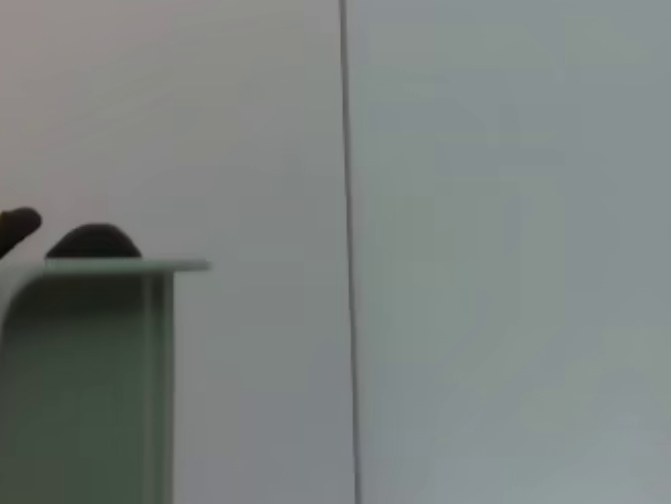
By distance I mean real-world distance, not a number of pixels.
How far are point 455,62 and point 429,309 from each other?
0.445 ft

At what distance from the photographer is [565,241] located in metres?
0.754

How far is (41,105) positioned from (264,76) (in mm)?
118

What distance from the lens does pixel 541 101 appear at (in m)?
0.734

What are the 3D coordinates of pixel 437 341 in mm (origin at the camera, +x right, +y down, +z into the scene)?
(56, 49, 674)

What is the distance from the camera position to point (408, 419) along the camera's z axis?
2.156 feet

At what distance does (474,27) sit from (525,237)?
4.97 inches

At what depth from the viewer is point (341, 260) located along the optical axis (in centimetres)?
62.1

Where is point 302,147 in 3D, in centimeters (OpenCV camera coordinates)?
(-1.6, -5.0, 60.1)

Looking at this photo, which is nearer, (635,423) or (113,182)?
(113,182)

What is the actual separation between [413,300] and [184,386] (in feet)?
0.507

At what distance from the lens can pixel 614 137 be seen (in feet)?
2.590

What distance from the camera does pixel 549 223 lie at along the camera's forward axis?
2.434ft

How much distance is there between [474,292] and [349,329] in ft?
0.324

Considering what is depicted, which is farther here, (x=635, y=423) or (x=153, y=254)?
(x=635, y=423)

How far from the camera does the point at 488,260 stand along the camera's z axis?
70.2cm

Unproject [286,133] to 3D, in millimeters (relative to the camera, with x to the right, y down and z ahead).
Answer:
(-23, -56, 593)

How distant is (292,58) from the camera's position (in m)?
0.595

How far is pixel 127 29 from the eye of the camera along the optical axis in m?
0.529

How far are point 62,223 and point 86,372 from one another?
0.963ft

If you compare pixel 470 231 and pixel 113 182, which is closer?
pixel 113 182
